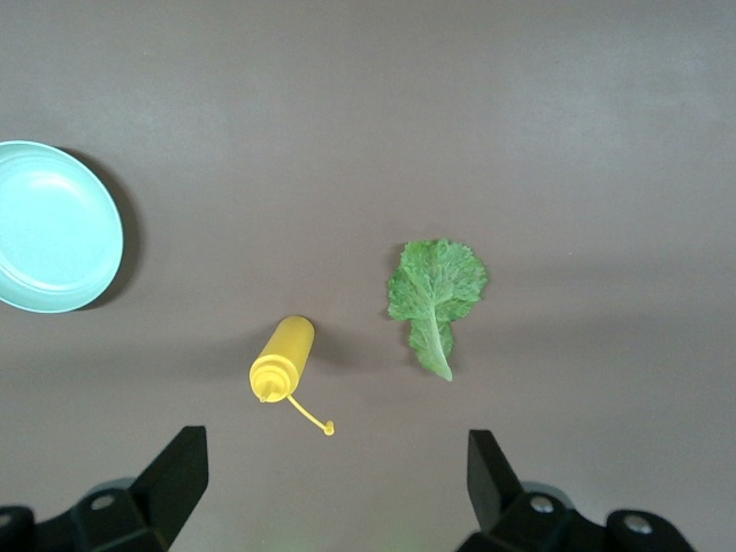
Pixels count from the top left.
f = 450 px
Taking rightward in the camera view as positive, is the sideways position of the yellow squeeze bottle near (283, 360) minus that of the gripper positive or negative?
A. positive B. negative
B. negative
Seen from the camera, does reaching the yellow squeeze bottle near (283, 360) from its left put the hand between the green lettuce leaf near (437, 288) and the yellow squeeze bottle near (283, 360)?
A. no B. yes
A. no
Turning the photo 90 degrees so its left edge becomes the bottom, would the green lettuce leaf near (437, 288) be above or below the gripper?
A. above B. below
A. above
